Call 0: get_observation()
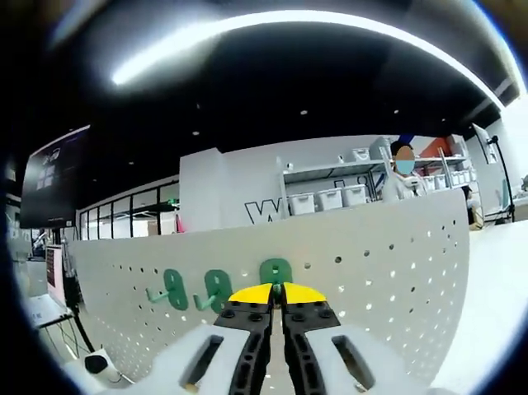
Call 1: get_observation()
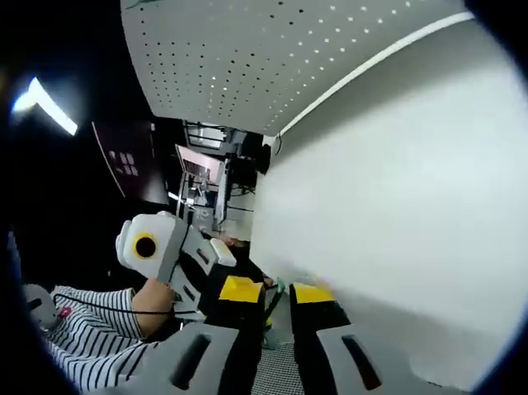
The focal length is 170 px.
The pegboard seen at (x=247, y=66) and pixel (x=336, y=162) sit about 20.9 cm from each other.
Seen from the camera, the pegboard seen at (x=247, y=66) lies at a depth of 21.5 cm.
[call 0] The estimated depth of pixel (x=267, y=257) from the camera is 13.5 cm.
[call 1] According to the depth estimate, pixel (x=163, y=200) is 90.3 cm from the camera.
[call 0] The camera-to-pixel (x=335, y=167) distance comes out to 220.2 cm.
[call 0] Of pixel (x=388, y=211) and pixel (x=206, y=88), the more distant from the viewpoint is pixel (x=206, y=88).
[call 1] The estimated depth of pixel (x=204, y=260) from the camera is 14.8 cm.
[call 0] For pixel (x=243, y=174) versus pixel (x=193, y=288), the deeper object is pixel (x=243, y=174).
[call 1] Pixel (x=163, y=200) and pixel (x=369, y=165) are 106.7 cm apart.
